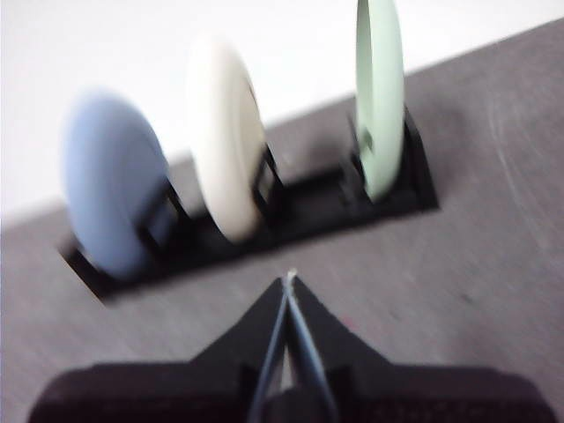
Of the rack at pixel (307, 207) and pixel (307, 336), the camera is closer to pixel (307, 336).
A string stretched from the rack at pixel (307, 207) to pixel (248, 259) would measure 0.094 m.
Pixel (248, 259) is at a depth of 0.440 m.
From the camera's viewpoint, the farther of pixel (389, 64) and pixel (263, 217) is pixel (263, 217).
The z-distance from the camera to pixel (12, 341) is 0.501 m.
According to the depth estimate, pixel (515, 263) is 0.297 m from the camera.
